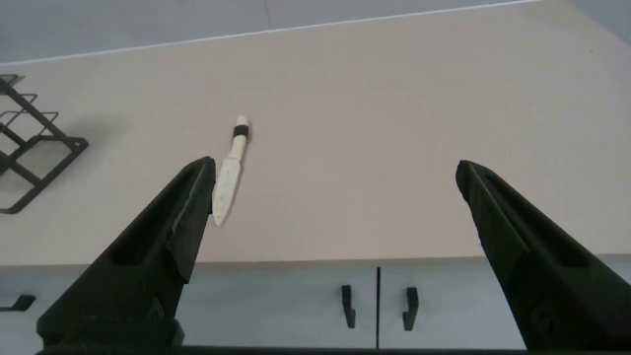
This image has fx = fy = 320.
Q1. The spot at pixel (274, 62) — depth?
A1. 66.5 cm

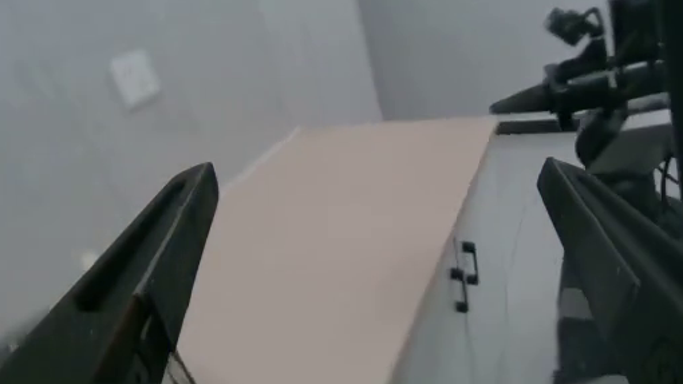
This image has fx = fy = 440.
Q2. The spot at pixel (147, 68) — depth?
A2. 88.1 cm

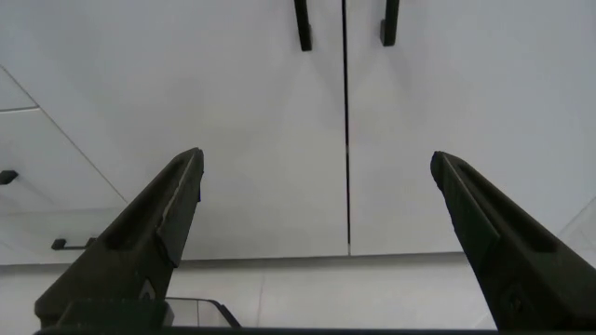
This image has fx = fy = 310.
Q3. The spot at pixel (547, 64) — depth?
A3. 30.9 cm

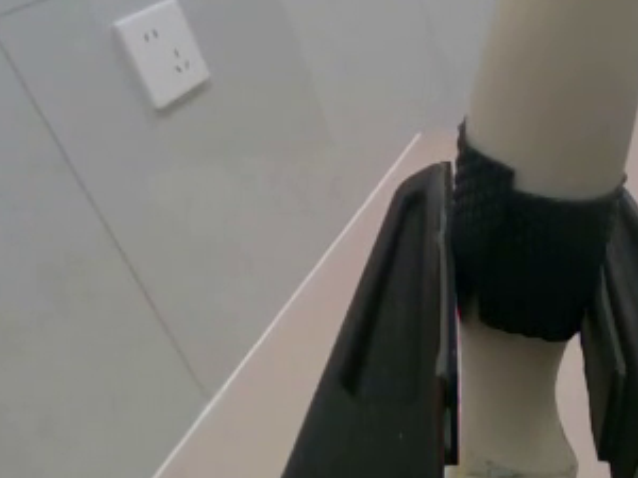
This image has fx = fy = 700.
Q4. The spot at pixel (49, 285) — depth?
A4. 59.9 cm

